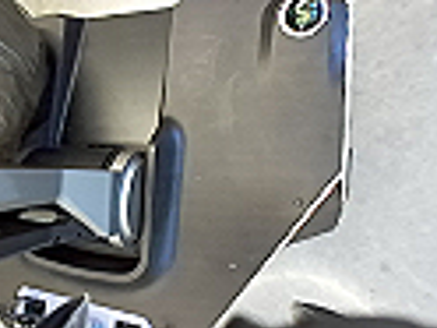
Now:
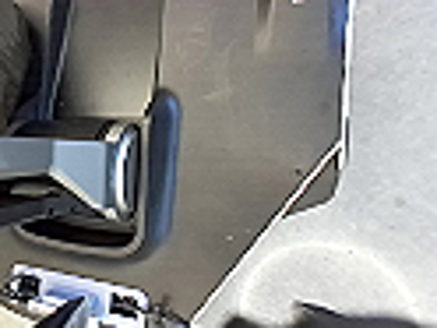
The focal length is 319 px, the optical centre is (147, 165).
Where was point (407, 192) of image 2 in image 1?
[393, 259]
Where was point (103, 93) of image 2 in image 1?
[115, 121]
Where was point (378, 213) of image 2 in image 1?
[362, 274]
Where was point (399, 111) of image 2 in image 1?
[401, 179]
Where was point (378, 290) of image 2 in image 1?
out of view
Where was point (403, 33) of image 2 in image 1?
[418, 104]
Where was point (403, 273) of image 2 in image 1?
out of view
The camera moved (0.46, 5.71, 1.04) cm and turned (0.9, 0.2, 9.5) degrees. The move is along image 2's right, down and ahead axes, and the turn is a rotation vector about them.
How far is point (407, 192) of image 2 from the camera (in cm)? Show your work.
Same point in image 1: (393, 259)
Lens distortion: small
Without the rotation = (393, 259) rotated by (-0.9, -0.2, -9.5) degrees = (405, 222)
Disparity in y = 222 − 192 = 30 px
Pixels from centre = 222 − 165 = 57 px
Depth = (focal length × move down − pixels from centre × move ahead) / disparity = (319 × 5.71 − 57 × 1.04) / 30 = (1821.49 − 59.28) / 30 = 1762.21 / 30 = 58.7 cm
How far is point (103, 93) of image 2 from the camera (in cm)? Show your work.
Same point in image 1: (115, 121)
Lens distortion: small
Without the rotation = (115, 121) rotated by (-0.9, -0.2, -9.5) degrees = (108, 132)
Disparity in y = 132 − 93 = 39 px
Pixels from centre = 132 − 165 = -33 px
Depth = (focal length × move down − pixels from centre × move ahead) / disparity = (319 × 5.71 − (-33) × 1.04) / 39 = (1821.49 − (-34.32)) / 39 = 1855.81 / 39 = 47.6 cm
